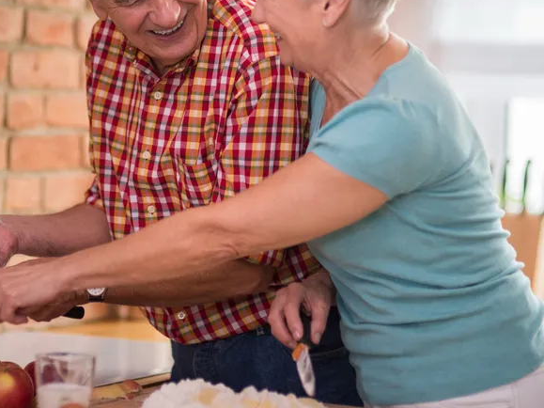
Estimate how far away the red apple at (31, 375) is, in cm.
223.4
